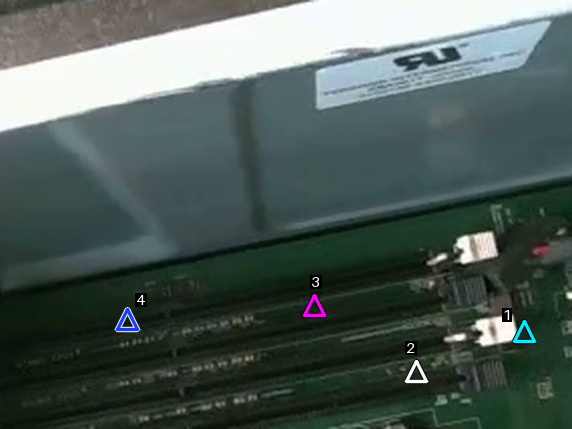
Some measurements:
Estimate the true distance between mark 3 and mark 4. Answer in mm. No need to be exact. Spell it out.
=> fifty millimetres
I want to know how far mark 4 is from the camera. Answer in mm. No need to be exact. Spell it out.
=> two hundred nine millimetres
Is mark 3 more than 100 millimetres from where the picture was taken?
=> yes
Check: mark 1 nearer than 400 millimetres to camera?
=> yes
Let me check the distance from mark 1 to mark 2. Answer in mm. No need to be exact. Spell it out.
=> thirty-one millimetres
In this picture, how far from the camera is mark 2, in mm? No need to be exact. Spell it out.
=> two hundred eight millimetres
